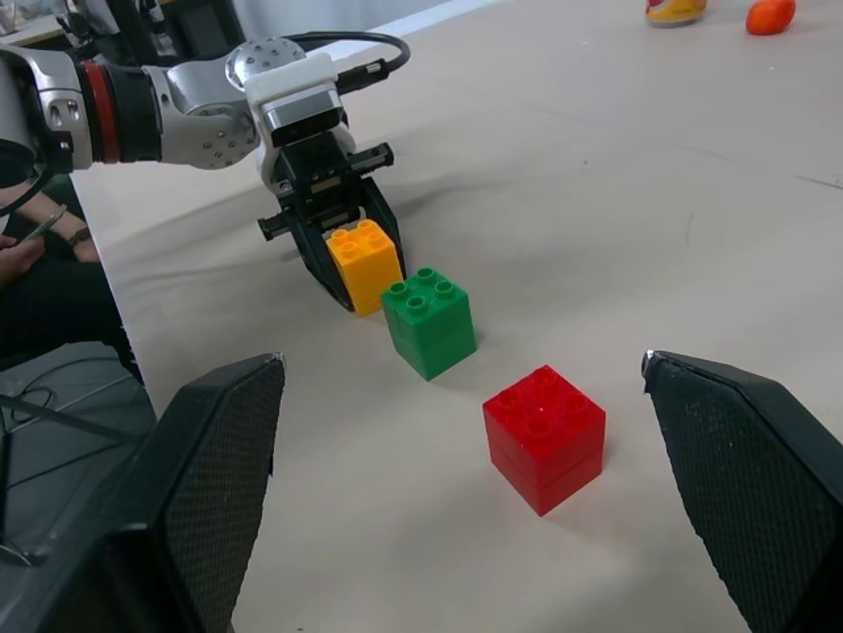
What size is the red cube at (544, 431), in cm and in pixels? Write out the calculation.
True span ≈ 4.5 cm
Opposite edges: (510, 386), (584, 484)
Span in the image = √((584 - 510)² + (484 - 386)²) = 123 px
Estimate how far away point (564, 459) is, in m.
0.17
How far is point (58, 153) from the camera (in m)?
0.29
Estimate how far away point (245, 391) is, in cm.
8.0
